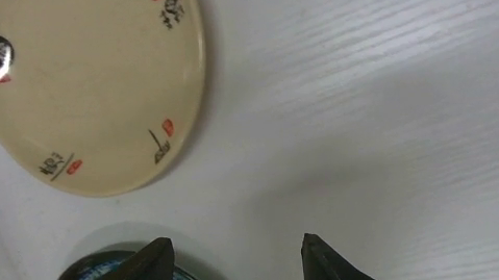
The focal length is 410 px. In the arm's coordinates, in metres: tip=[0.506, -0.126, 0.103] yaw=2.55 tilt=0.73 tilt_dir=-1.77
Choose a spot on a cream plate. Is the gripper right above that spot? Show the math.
Cream plate: pixel (83, 58)
Spot straight below the gripper: (285, 202)
Offset right in the picture ≈ -0.114 m
Offset up in the picture ≈ 0.076 m
Picture right, in the arm's axes = (cos(yaw), sin(yaw)) = (cos(2.55), sin(2.55)) = (-0.830, 0.558)
Picture up, in the arm's axes = (-sin(yaw), cos(yaw)) = (-0.558, -0.830)
Move = offset right × picture right + offset up × picture up = -0.114 × (-0.830, 0.558) + 0.076 × (-0.558, -0.830) = (0.052, -0.127) m
New position = tip + move = (0.506, -0.126) + (0.052, -0.127) = (0.558, -0.253) m
Length of the move = √(0.052² + (-0.127)²) = 0.137 m
Lined up (within 0.02 m)? 0.137 ≥ 0.02, so no
